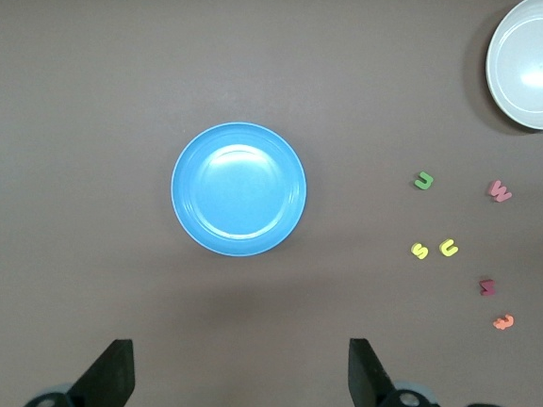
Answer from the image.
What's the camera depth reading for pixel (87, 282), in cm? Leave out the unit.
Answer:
55.7
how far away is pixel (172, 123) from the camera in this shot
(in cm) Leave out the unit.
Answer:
54.3
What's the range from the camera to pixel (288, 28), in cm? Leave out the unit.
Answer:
54.0
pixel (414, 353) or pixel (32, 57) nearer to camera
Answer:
pixel (32, 57)
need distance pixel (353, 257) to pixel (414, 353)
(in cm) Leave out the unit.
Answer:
19.7
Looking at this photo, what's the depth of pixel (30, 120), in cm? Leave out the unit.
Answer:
52.9
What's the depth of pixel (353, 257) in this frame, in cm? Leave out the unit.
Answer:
58.1
